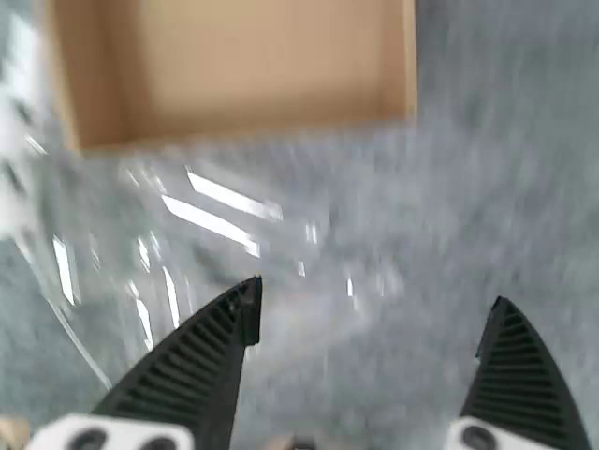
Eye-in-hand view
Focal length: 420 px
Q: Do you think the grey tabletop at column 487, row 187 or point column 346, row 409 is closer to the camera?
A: the grey tabletop at column 487, row 187
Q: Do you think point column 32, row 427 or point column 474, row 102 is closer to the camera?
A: point column 474, row 102
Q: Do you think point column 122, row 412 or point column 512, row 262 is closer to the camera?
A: point column 122, row 412
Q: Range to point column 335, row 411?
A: approx. 10.9in
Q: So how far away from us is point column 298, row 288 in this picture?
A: approx. 10.2in
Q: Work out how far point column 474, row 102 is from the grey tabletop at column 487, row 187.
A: approx. 1.9in
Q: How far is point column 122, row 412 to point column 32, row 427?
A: approx. 11.4in
